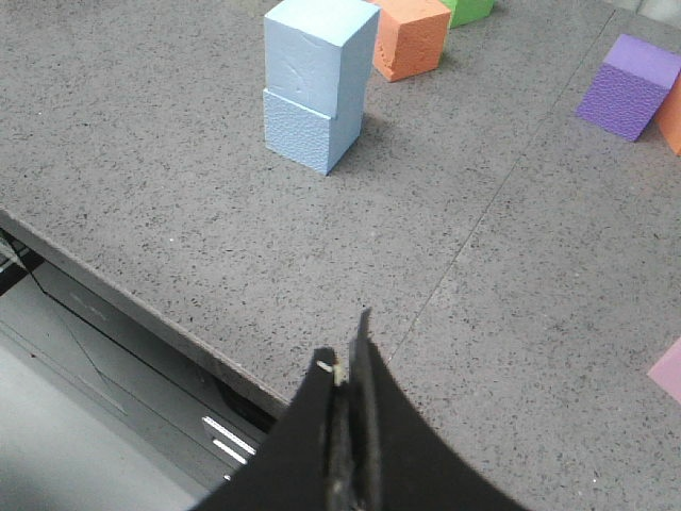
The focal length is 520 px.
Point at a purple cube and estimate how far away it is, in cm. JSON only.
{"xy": [636, 75], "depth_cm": 45.3}
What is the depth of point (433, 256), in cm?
39.1
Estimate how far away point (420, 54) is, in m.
0.509
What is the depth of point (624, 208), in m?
0.438
